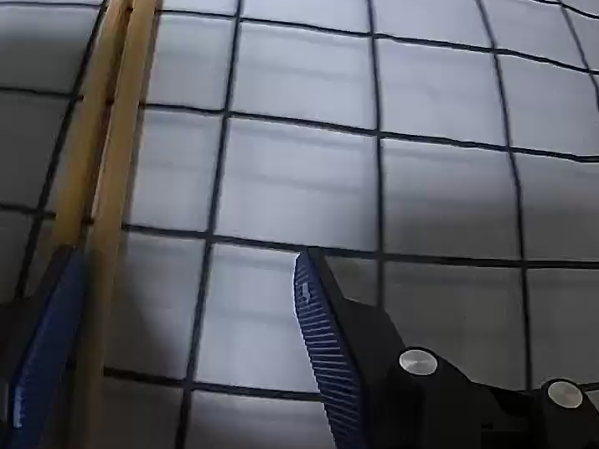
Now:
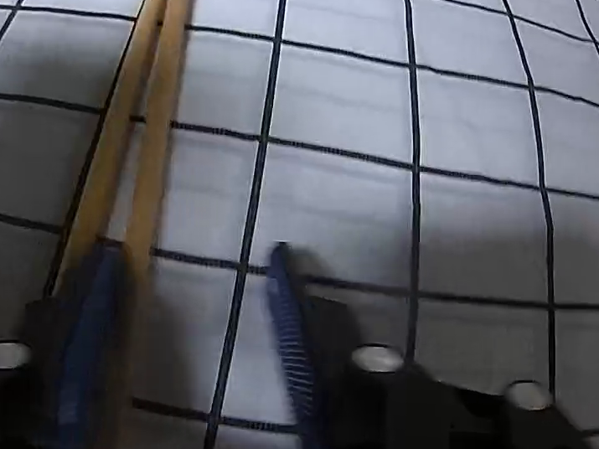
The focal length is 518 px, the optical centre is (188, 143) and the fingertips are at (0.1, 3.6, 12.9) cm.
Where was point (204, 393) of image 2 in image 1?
[177, 360]
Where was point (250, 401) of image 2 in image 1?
[223, 365]
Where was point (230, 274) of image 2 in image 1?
[198, 244]
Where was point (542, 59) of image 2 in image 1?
[506, 22]
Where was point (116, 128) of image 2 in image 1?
[88, 112]
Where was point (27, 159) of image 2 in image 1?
[2, 146]
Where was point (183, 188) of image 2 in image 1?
[152, 165]
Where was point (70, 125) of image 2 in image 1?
[42, 111]
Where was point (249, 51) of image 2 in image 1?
[215, 30]
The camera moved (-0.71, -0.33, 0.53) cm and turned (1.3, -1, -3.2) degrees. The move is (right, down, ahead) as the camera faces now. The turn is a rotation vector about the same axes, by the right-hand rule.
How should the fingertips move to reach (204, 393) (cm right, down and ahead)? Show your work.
In image 1: (177, 360)
Lens distortion: too large to triangulate
Estimated depth ≈ 11.2 cm
Right of the camera ≈ 0.4 cm
Down from the camera ≈ 5.9 cm
Offset = (right, down, depth) − fingertips = (0.4, 5.9, 11.2) − (0.1, 3.6, 12.9) = (0.3, 2.3, -1.7) cm
Between the fingers? maybe
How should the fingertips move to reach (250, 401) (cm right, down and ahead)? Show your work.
In image 1: (223, 365)
Lens distortion: too large to triangulate
Estimated depth ≈ 11.1 cm
Right of the camera ≈ 1.5 cm
Down from the camera ≈ 6.1 cm
Offset = (right, down, depth) − fingertips = (1.5, 6.1, 11.1) − (0.1, 3.6, 12.9) = (1.4, 2.5, -1.8) cm
Between the fingers? no
